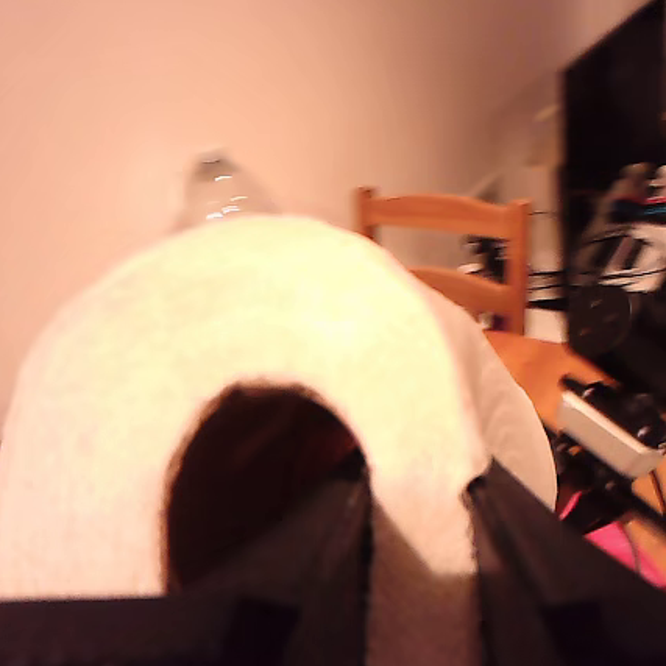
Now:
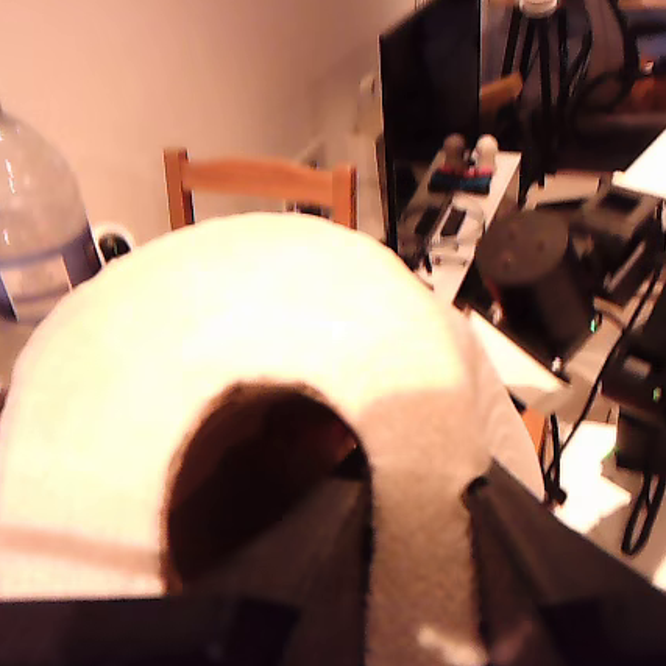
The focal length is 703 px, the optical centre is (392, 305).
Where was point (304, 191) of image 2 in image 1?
[478, 224]
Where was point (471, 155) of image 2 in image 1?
[651, 183]
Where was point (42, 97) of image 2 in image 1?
[255, 146]
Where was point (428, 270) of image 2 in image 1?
hidden
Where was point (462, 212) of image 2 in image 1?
[642, 242]
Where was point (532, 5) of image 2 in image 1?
out of view
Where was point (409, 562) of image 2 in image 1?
moved
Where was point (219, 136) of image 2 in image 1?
[401, 173]
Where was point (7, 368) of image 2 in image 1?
hidden
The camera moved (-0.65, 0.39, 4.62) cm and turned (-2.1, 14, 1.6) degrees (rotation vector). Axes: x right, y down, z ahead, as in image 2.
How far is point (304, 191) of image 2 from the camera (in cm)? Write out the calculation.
Same point in image 1: (478, 224)
Lens distortion: small
With the camera's turn undone = (478, 224) rotated by (2.1, -14, -1.6) degrees = (303, 198)
Parallax in y = 198 - 191 = 7 px, too small to triangulate
Estimated depth ≈ 109.7 cm
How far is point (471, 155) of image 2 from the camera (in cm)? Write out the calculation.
Same point in image 1: (651, 183)
Lens distortion: small
With the camera's turn undone = (651, 183) rotated by (2.1, -14, -1.6) degrees = (466, 159)
Parallax in x = 466 - 471 = -5 px, too small to triangulate
Estimated depth ≈ 236.6 cm
